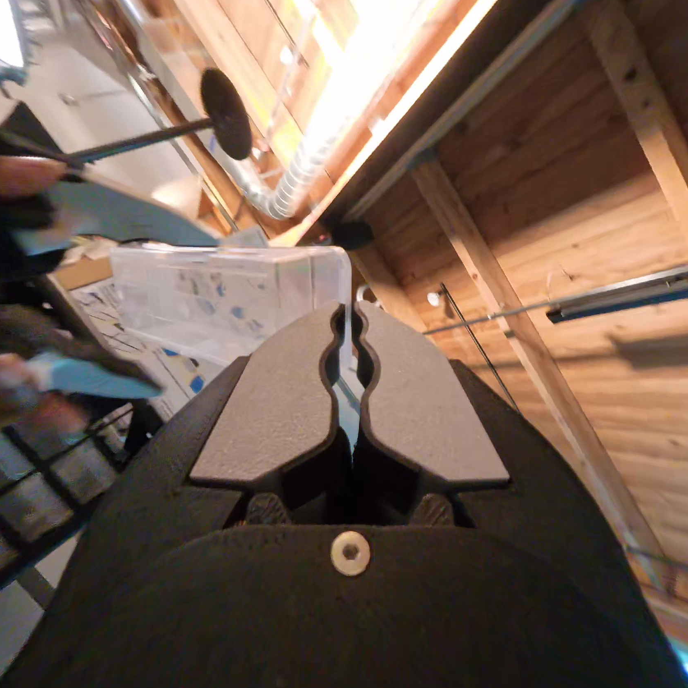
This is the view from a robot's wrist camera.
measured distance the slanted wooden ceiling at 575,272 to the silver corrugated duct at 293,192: 7.8 feet
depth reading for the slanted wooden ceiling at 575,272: 7.7 feet
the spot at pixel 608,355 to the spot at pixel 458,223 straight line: 5.1 feet
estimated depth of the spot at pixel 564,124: 6.2 feet
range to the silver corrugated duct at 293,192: 9.5 feet
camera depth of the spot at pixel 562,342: 9.0 feet
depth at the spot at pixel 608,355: 8.3 feet
